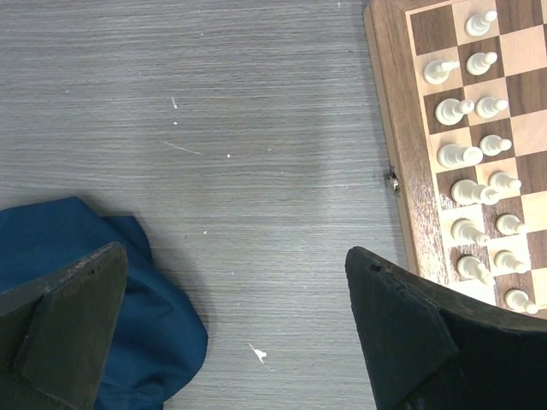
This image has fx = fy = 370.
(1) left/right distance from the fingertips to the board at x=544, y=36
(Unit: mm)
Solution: From here, 225 mm to the right.
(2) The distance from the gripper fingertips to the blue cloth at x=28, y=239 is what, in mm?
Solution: My estimate: 231 mm.
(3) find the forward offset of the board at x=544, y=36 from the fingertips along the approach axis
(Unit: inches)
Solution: Still 7.3 in.
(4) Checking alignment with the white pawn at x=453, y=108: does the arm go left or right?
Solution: right
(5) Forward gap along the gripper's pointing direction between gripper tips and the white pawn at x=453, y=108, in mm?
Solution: Looks like 142 mm.
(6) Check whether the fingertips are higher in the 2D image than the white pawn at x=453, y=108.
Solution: No.
